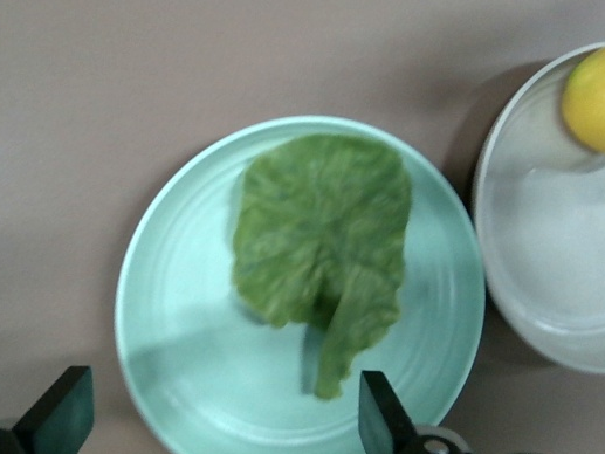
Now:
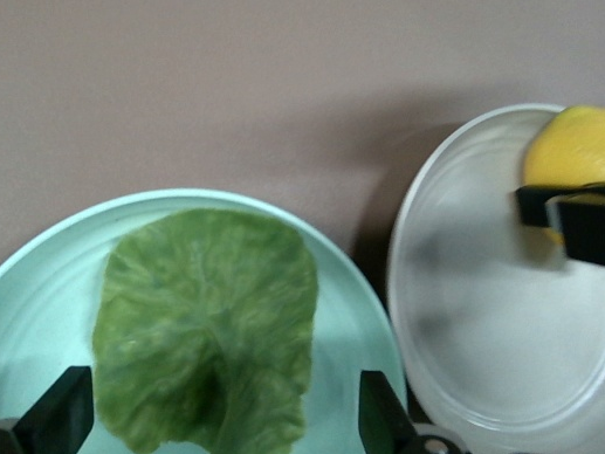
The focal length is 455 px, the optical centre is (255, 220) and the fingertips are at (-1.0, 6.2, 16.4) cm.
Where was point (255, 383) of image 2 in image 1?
[361, 278]
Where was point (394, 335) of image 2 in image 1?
[478, 243]
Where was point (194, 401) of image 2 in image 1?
[312, 290]
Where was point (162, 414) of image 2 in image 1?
[288, 299]
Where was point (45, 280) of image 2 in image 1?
[194, 194]
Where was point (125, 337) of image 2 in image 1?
[257, 239]
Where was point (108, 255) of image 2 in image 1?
[243, 173]
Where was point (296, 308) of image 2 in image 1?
[394, 218]
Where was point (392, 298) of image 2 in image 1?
[478, 215]
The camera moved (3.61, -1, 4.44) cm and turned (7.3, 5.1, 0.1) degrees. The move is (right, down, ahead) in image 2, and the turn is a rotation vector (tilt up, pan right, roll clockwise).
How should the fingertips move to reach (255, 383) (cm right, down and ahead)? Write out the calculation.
Same point in image 1: (361, 278)
Lens distortion: small
Without the rotation = (361, 278) rotated by (-7.3, -5.1, -0.1) degrees = (321, 337)
Shift in x = 321 - 255 = 66 px
Pixels from centre = 321 - 255 = 66 px
Depth = (focal length * move right - pixels from centre * move ahead) / shift = (455 * 3.61 - 66 * 4.44) / 66 = (1642.55 - 293.04) / 66 = 1349.51 / 66 = 20.4 cm
Right of the camera = (x - centre x) * depth / focal length = (255 - 255) * 20.4 / 455 = 0.0 cm
Down from the camera = (y - centre y) * depth / focal length = (383 - 220) * 20.4 / 455 = 7.3 cm
From the fingertips = (right, down, depth) - fingertips = (0.0, 7.3, 20.4) - (-1.0, 6.2, 16.4) = (1.0, 1.1, 4.0) cm
Between the fingers? no
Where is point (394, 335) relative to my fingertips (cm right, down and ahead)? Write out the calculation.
Same point in image 1: (478, 243)
Lens distortion: small
Without the rotation = (478, 243) rotated by (-7.3, -5.1, -0.1) degrees = (433, 299)
Shift in x = 433 - 394 = 39 px
Pixels from centre = 433 - 255 = 178 px
Depth = (focal length * move right - pixels from centre * move ahead) / shift = (455 * 3.61 - 178 * 4.44) / 39 = (1642.55 - 790.32) / 39 = 852.23 / 39 = 21.9 cm
Right of the camera = (x - centre x) * depth / focal length = (394 - 255) * 21.9 / 455 = 6.7 cm
Down from the camera = (y - centre y) * depth / focal length = (335 - 220) * 21.9 / 455 = 5.5 cm
From the fingertips = (right, down, depth) - fingertips = (6.7, 5.5, 21.9) - (-1.0, 6.2, 16.4) = (7.7, -0.7, 5.5) cm
Between the fingers? no
